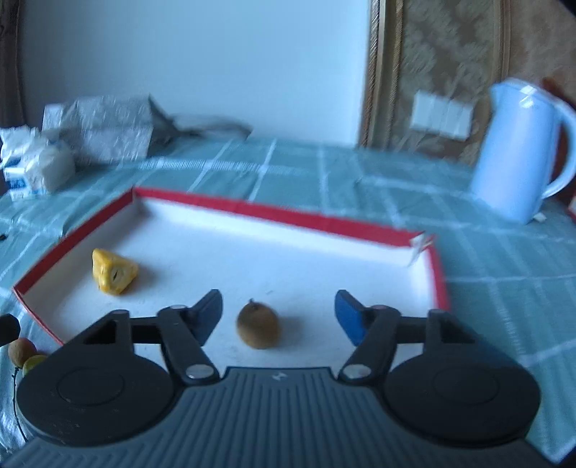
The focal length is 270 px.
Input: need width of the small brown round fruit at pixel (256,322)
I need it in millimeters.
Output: about 29mm
